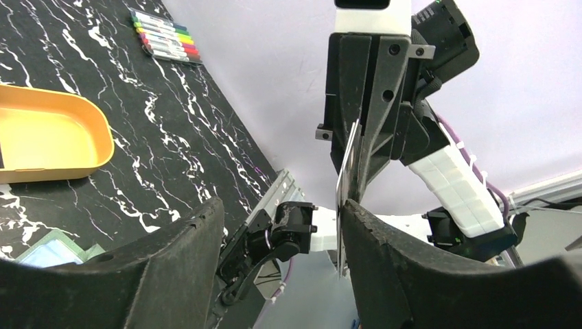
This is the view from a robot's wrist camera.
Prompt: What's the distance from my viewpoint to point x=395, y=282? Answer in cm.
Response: 7.0 cm

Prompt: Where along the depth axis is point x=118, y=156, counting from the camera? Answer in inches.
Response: 17.0 in

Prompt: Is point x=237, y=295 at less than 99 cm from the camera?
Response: yes

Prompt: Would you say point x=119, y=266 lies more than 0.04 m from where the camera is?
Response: yes

